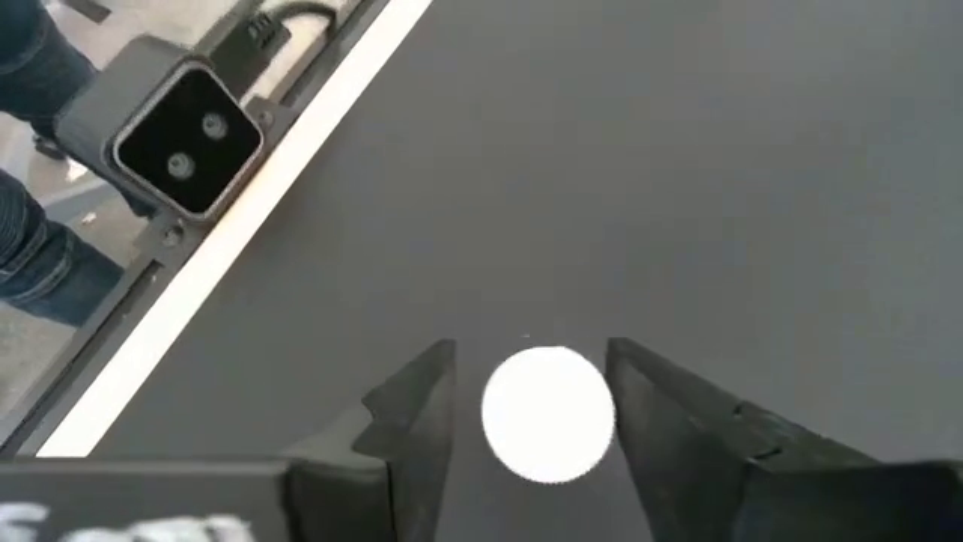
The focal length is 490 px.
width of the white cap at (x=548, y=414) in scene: 3 centimetres
